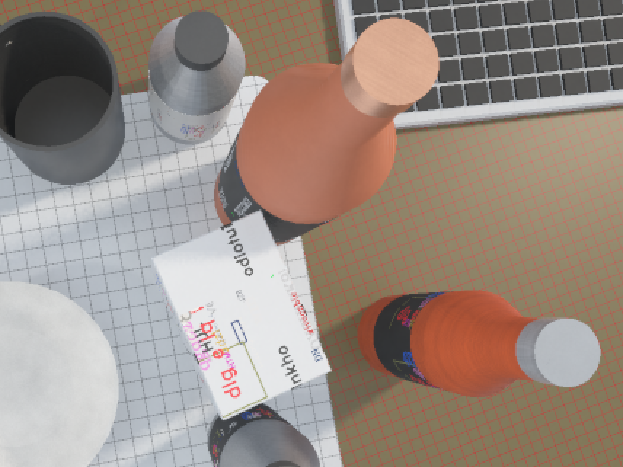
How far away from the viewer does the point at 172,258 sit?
394mm

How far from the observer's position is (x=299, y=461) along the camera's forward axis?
0.403 m

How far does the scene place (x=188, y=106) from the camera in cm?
45.5

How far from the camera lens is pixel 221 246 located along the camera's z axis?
40.0cm

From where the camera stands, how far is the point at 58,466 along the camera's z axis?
0.492 metres

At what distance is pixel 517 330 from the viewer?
0.364 m

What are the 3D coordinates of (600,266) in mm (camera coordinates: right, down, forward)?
(218, 26, 607)

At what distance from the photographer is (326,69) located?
0.352 metres

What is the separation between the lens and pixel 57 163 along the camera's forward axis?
45.3cm

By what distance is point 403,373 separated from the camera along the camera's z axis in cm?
48.7

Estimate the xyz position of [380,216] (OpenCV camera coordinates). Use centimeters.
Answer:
(5.0, -1.3, 57.6)

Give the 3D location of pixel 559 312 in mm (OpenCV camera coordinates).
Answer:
(185, 60, 597)
